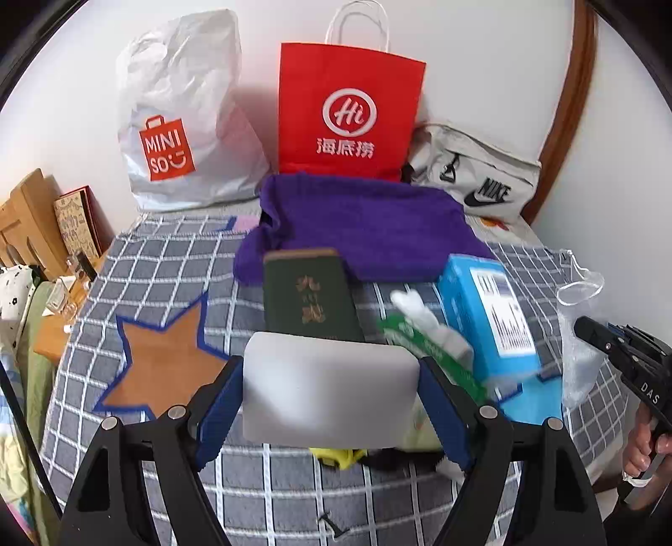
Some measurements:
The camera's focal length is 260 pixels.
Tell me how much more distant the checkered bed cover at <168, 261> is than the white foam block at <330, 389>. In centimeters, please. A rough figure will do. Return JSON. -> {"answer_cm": 20}
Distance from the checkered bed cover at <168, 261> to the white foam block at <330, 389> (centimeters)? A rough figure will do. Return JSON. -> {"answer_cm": 32}
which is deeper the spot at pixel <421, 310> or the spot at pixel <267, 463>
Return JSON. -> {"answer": "spot at pixel <421, 310>"}
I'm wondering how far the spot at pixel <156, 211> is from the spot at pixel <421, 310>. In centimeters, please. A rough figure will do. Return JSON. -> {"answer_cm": 44}
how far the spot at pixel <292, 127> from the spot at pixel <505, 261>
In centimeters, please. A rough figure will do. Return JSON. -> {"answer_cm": 44}
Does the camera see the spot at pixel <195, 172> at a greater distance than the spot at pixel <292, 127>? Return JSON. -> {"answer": false}
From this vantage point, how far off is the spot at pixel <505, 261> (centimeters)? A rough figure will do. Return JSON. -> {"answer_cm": 39}
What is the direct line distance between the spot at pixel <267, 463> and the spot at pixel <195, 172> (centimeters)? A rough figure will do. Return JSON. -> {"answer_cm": 38}
